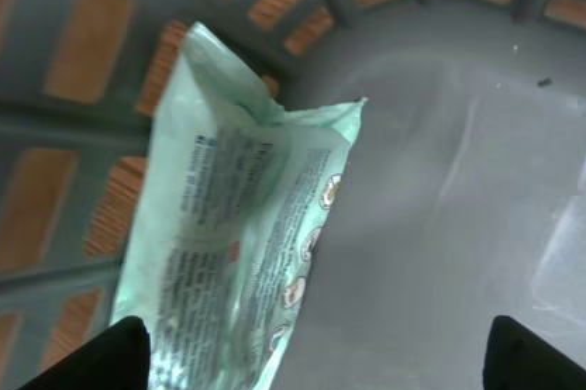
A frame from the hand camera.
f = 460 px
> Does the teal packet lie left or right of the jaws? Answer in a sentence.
I'd say left.
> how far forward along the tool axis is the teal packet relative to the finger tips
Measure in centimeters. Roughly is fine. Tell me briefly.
3 cm in the pointing direction.
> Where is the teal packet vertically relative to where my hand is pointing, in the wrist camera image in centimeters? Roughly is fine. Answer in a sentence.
It's 3 cm up.
